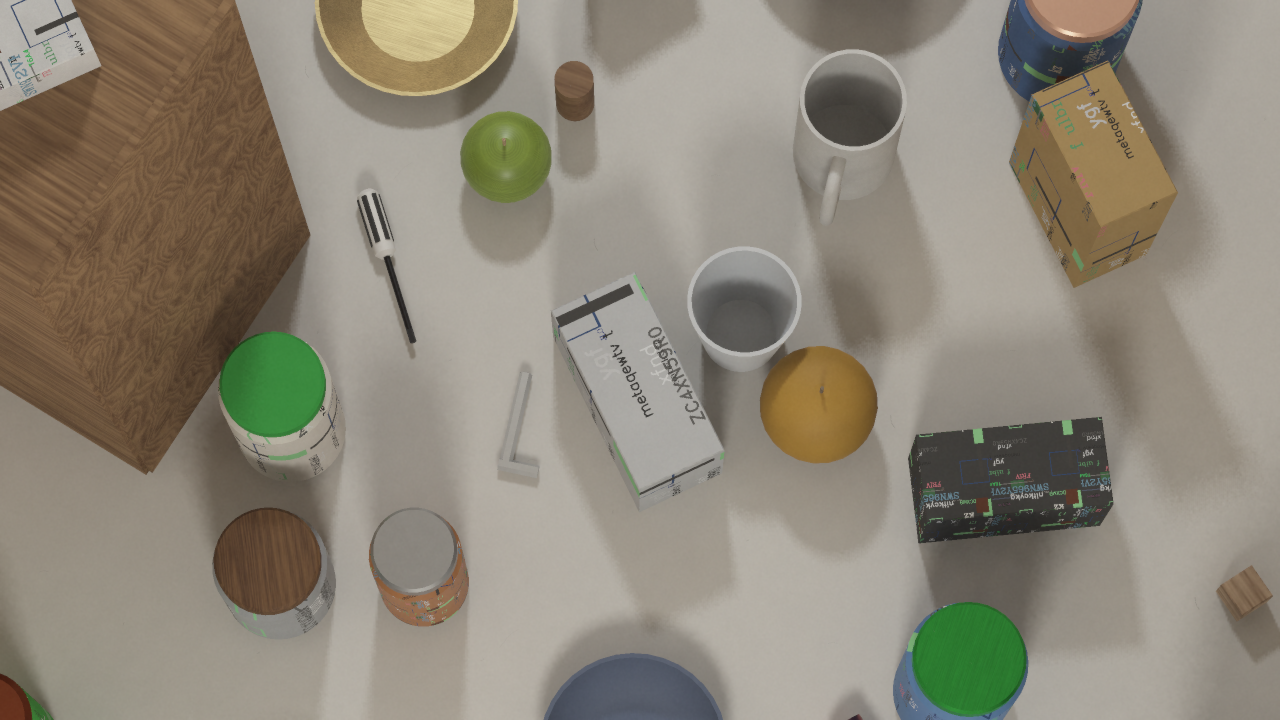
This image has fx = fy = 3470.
From where the picture was taken, the box at (1010, 480) is about 2.34 m away.
The mug at (848, 126) lies at roughly 2.48 m from the camera.
From the viewpoint of this photo, the screwdriver at (382, 244) is 2.44 m away.
The depth of the jar at (961, 666) is 2.24 m.
